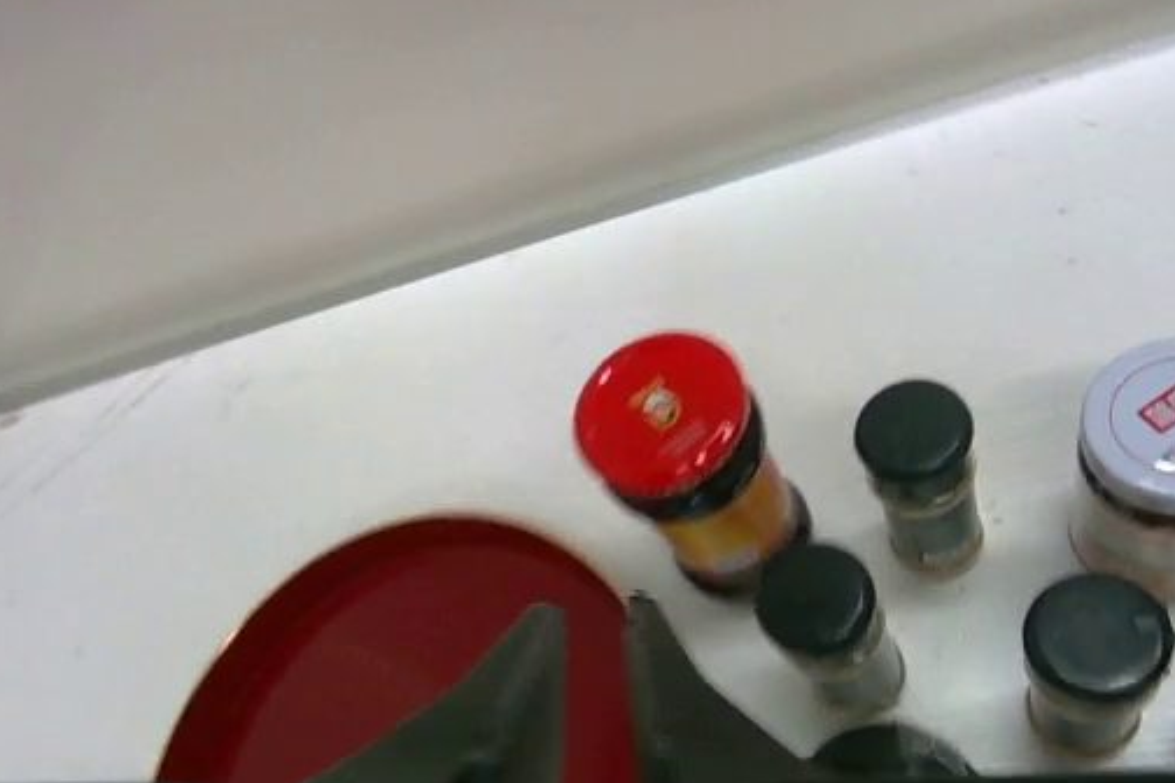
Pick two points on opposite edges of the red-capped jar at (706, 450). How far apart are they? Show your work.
Physical span ≈ 5.7 cm
Opposite edges: (637, 512), (757, 405)
Span in the image = √((757 - 637)² + (512 - 405)²) = 161 px
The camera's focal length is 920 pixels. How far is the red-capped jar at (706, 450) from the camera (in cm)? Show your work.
Depth = focal length · physical span / span in the image = 920 · 5.7 / 161 = 32.6 cm
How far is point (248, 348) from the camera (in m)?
0.66
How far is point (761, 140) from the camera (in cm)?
54.6
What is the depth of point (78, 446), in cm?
68.4
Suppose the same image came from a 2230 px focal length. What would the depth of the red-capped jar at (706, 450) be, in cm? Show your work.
Depth = focal length · physical span / span in the image = 2230 · 5.7 / 161 = 79.0 cm
